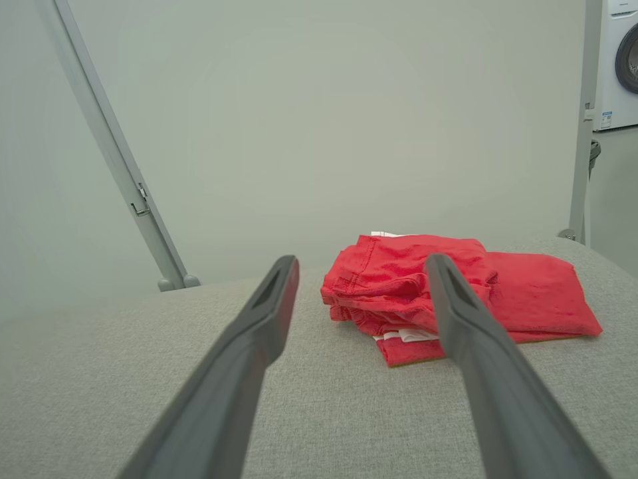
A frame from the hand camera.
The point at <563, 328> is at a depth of 26.1 cm.
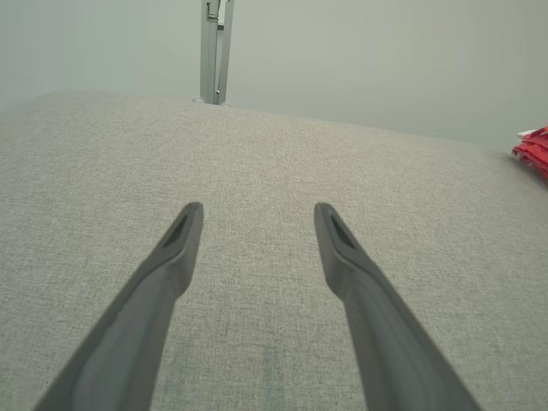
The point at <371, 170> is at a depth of 31.1 cm.
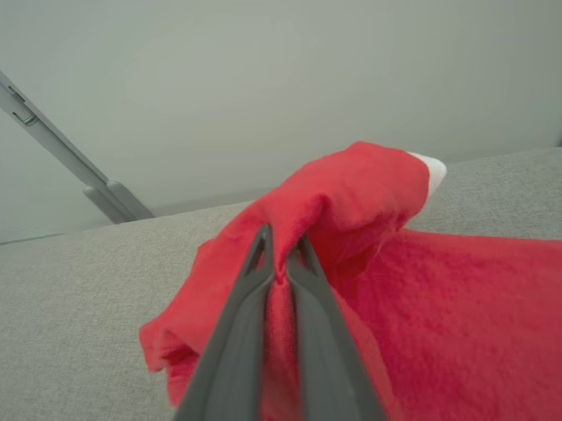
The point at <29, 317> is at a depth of 21.2 cm.
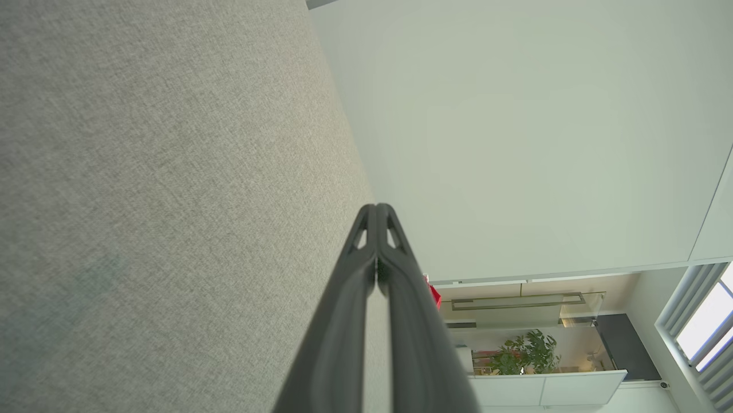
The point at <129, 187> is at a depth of 12.5 cm.
